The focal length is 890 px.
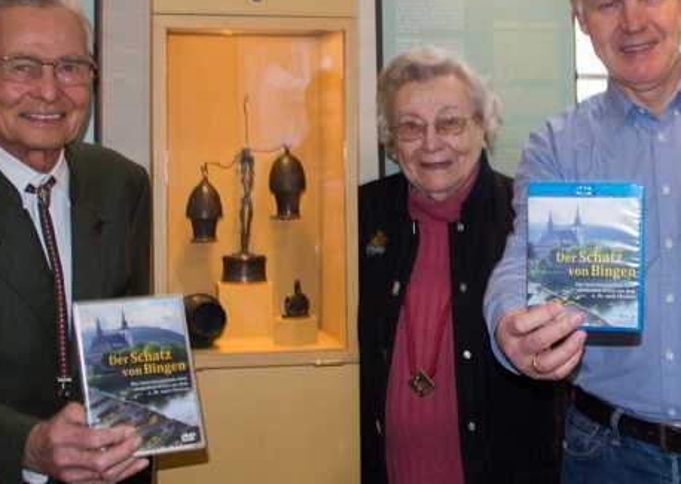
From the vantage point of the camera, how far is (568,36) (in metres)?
3.61

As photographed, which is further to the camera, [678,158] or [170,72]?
[170,72]

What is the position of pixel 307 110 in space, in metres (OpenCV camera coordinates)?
(-0.11, -0.43, 2.92)

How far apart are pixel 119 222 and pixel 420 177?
0.92 meters

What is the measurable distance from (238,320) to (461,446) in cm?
85

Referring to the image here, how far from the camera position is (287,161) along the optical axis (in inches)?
115

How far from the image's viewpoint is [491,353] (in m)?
2.48

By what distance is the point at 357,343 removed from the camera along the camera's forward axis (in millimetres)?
2709

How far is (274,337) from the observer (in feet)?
9.34

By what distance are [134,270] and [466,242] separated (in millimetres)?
936

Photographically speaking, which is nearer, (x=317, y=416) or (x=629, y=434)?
(x=629, y=434)

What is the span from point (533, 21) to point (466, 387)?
1.78 metres

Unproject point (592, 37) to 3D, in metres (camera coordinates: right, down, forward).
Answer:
(0.61, -0.50, 2.13)

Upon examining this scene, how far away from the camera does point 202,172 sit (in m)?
2.86

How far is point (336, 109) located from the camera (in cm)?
276

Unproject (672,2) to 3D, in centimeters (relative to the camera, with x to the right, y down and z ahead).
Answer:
(78, -56, 204)

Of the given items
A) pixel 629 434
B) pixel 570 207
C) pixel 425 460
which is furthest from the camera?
pixel 425 460

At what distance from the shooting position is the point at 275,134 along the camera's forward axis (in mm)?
2973

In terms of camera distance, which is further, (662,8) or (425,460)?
(425,460)

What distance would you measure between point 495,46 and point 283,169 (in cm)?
118

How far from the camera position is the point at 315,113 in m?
2.89

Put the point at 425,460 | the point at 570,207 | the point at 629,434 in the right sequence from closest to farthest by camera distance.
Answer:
the point at 570,207, the point at 629,434, the point at 425,460

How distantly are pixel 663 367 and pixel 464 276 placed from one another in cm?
66
